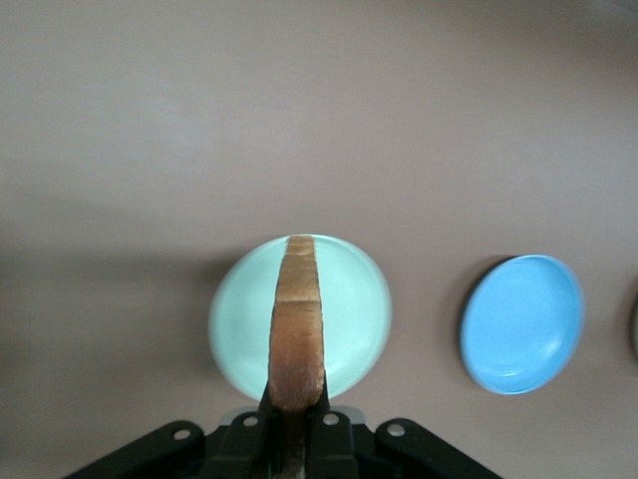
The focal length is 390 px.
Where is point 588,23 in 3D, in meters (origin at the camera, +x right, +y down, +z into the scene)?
(0.351, -0.290, 0.506)

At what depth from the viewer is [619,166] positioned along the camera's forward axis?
21.85 inches

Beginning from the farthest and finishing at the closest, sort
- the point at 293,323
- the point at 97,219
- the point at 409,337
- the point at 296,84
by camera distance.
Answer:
the point at 409,337, the point at 296,84, the point at 97,219, the point at 293,323

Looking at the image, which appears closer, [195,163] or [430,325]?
[195,163]

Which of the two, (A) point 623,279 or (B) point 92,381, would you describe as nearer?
(B) point 92,381

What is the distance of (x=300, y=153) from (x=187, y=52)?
14.9 centimetres

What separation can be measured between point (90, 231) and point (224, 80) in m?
0.20

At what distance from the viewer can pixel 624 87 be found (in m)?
0.54

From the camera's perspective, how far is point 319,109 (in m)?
0.42

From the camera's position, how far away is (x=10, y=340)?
37.3 centimetres

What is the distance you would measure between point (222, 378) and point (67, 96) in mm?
327

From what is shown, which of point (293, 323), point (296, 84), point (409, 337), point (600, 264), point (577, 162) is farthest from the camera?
point (600, 264)

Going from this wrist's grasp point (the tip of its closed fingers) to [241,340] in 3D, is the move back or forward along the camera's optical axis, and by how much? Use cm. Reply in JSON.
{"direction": "forward", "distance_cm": 26.2}

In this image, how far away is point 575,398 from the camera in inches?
23.46

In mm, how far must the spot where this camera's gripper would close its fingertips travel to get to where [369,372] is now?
348

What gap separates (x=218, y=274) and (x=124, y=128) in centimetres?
17.4

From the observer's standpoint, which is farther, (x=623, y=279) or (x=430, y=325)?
(x=623, y=279)

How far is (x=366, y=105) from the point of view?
1.443ft

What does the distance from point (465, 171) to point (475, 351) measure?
0.782 feet

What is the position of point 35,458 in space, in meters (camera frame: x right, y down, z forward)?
(-0.295, 0.221, 0.395)

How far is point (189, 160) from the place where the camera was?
0.40m

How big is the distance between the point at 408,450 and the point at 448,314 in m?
0.43

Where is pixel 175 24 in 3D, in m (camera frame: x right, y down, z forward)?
(-0.143, -0.214, 0.375)

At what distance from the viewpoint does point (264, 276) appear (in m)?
0.43

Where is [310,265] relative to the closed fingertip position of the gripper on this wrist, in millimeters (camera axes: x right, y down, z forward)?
(6, -53, -9)

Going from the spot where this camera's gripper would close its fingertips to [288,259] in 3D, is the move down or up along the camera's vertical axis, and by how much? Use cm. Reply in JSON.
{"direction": "up", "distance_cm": 5.5}

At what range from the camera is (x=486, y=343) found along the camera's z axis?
0.52m
